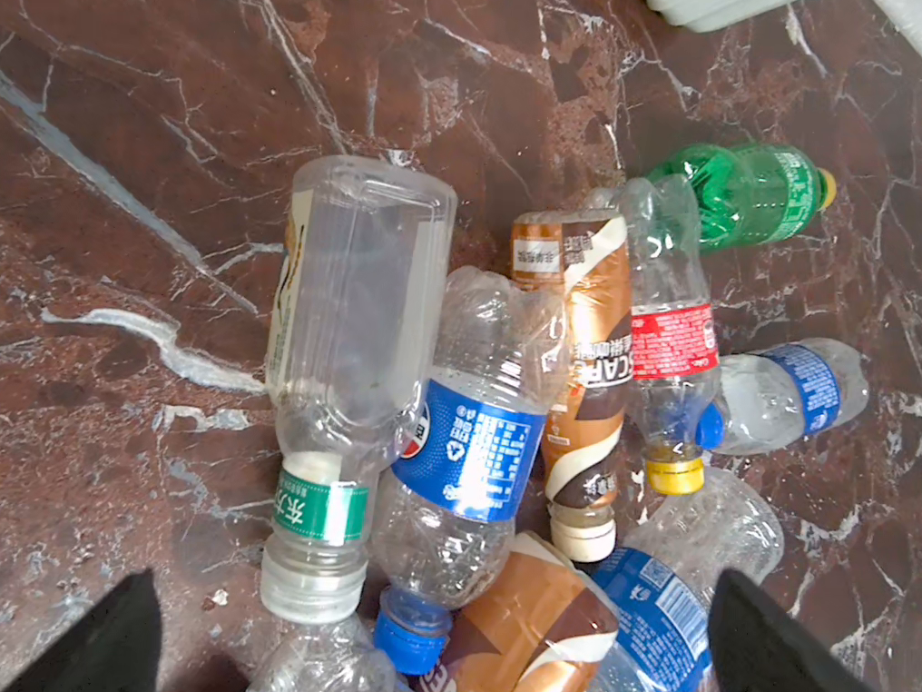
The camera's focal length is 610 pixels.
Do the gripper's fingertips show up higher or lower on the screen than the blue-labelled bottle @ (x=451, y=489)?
lower
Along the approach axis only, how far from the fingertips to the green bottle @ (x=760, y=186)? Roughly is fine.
27 cm
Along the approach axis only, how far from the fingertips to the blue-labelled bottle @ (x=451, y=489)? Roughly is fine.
12 cm
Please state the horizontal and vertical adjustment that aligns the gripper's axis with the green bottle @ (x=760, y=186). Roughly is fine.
19 cm to the right, 4 cm down
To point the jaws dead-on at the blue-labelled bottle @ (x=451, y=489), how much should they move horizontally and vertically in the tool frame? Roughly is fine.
1 cm to the right, 9 cm down
